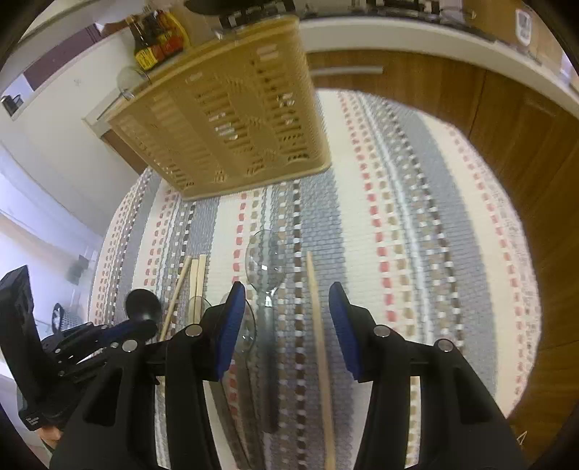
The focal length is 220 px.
Operator: Which is nearest the camera out of the spot at pixel column 159, row 194 and the spot at pixel column 223, row 129?
(A) the spot at pixel column 223, row 129
(B) the spot at pixel column 159, row 194
Robot: A
Operator: Give me the direct distance from the spot at pixel column 271, row 303 to the spot at pixel column 223, row 129.
(A) 3in
(B) 24in
(C) 6in
(D) 12in
Robot: C
Operator: which of the spot at pixel column 184, row 351 and the spot at pixel column 405, row 308 does the camera see from farther away
(A) the spot at pixel column 405, row 308
(B) the spot at pixel column 184, row 351
Robot: A
Operator: What distance separates the spot at pixel column 288, row 367 from the camera?
(A) 35in
(B) 6in
(C) 19in
(D) 10in
Robot: B
